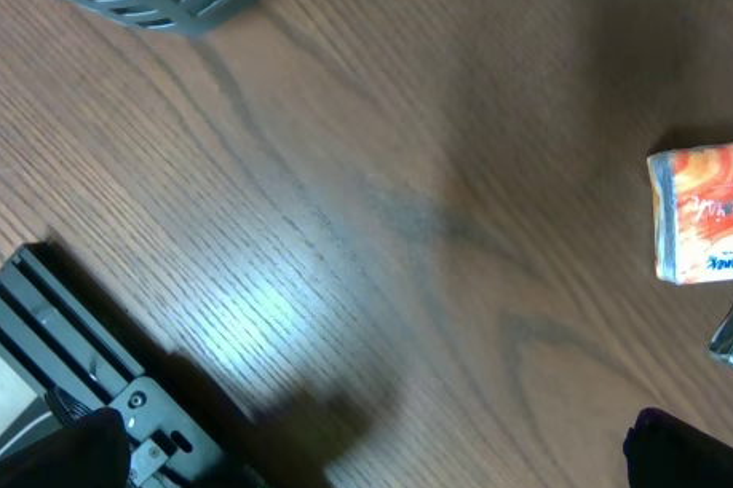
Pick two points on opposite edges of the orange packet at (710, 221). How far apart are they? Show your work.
True span ~ 7.1 cm
Opposite edges: (704, 148), (716, 280)
Apparent span = sqrt((716 - 704)**2 + (280 - 148)**2) = 133 px
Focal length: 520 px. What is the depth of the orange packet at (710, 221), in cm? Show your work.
Depth = focal length * true span / apparent span = 520 * 7.1 / 133 = 27.8 cm
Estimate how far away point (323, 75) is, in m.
0.307
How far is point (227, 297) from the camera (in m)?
0.319
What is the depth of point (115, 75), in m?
0.312
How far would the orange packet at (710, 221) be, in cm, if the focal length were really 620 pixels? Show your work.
Depth = focal length * true span / apparent span = 620 * 7.1 / 133 = 33.1 cm
